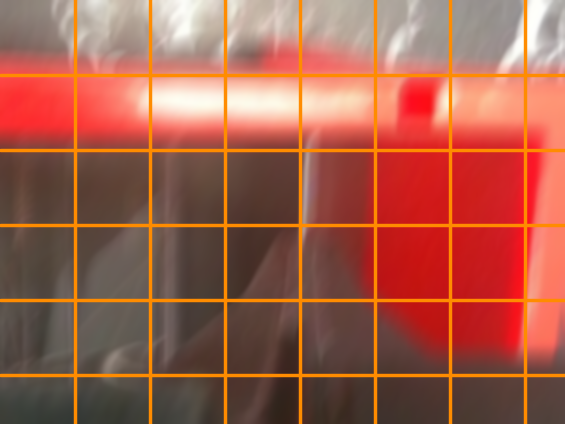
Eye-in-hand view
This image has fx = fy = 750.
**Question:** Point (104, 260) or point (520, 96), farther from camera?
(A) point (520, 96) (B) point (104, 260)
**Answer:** (B) point (104, 260)

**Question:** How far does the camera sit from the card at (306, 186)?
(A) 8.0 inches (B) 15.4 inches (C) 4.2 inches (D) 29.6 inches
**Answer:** (A) 8.0 inches

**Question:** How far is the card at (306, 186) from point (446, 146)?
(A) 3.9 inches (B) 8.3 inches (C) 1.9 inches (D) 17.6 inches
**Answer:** (C) 1.9 inches

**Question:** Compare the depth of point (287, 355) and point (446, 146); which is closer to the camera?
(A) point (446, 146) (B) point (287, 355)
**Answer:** (B) point (287, 355)

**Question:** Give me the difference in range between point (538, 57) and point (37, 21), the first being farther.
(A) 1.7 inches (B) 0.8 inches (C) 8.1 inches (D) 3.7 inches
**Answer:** (A) 1.7 inches

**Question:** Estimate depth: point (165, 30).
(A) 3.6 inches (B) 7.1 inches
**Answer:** (B) 7.1 inches

